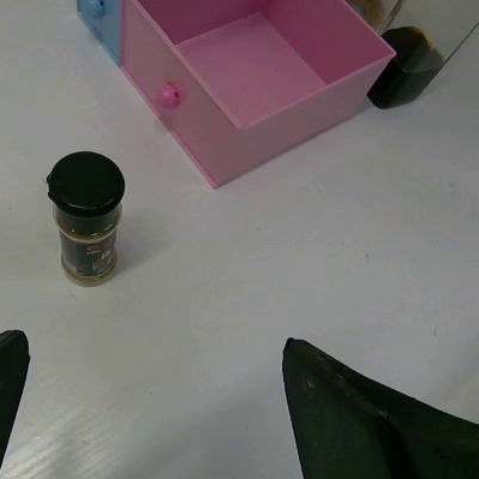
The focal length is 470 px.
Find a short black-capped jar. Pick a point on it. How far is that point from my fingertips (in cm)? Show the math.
Where the fingertips would meet: at (152, 345), depth ≈ 14.9 cm
Short black-capped jar: at (88, 185), depth ≈ 25.1 cm
Ahead = object depth − fingertip depth = 25.1 − 14.9 = 10.2 cm
Right of the fingertips ≈ -3.8 cm
Down from the fingertips ≈ -7.4 cm
Distance = √(ahead² + right² + down²) = √(10.2² + (-3.8)² + (-7.4)²) = 13.2 cm
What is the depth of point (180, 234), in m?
0.36
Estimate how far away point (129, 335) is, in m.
0.33
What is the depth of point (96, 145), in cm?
38.4
